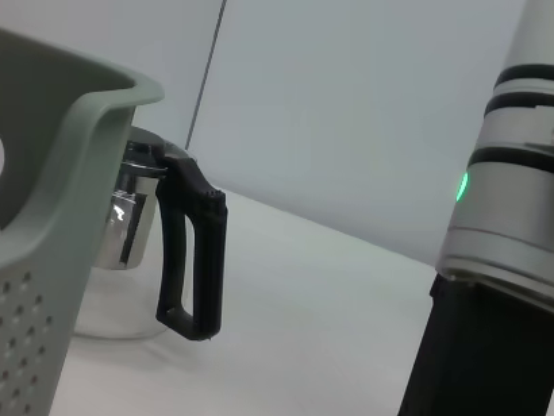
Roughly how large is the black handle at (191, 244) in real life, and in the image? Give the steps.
Actual size ≈ 10.8 cm
Edge pixels: (191, 160), (191, 339)
Apparent size = 339 - 160 = 179 px
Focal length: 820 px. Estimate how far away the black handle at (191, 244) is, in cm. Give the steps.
Distance = focal length × actual size / apparent size = 820 × 10.8 / 179 = 49.5 cm
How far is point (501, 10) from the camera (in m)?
0.817
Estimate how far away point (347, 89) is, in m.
0.871
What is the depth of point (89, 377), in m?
0.459
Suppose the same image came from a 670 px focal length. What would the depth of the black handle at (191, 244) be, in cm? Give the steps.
Distance = focal length × actual size / apparent size = 670 × 10.8 / 179 = 40.4 cm
